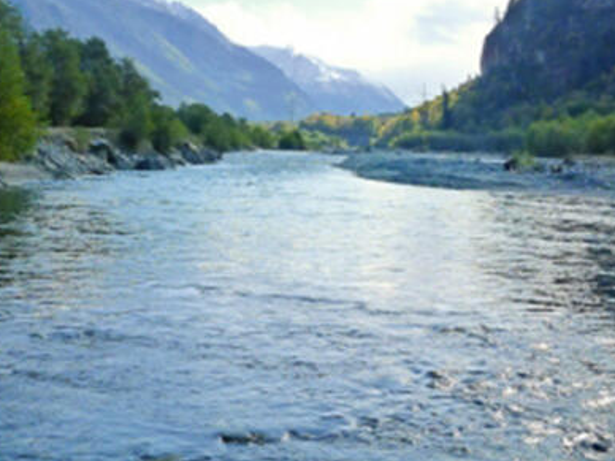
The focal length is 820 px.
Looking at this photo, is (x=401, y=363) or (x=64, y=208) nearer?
(x=401, y=363)

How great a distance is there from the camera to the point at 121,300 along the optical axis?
16.1 meters

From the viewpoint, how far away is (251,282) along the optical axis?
1841 cm

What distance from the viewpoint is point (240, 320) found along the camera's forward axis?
564 inches

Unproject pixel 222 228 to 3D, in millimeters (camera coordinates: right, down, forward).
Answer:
(-3083, -56, 30030)

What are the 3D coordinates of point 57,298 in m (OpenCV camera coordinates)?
(-4.84, 1.33, 16.10)

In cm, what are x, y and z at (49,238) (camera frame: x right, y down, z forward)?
(-812, 25, 2618)

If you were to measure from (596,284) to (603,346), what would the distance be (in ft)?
21.5

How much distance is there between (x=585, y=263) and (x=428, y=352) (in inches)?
461

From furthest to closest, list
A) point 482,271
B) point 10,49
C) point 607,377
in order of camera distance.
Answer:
point 10,49, point 482,271, point 607,377

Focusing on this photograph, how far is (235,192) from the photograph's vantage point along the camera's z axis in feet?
172

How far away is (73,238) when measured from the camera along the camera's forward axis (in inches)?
1035

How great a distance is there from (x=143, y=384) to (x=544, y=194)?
2008 inches

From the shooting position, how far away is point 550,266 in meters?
21.6

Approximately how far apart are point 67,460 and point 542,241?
22.6 metres

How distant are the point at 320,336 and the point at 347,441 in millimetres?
4841

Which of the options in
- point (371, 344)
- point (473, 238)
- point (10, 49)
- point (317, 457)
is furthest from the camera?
point (10, 49)

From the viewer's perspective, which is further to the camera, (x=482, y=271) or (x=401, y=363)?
(x=482, y=271)

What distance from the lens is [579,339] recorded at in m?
13.0

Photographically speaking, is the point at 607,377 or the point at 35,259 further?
the point at 35,259

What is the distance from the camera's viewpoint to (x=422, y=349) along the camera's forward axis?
12.4 metres

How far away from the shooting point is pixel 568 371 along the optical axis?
11031 mm

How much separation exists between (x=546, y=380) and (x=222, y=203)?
33382 mm
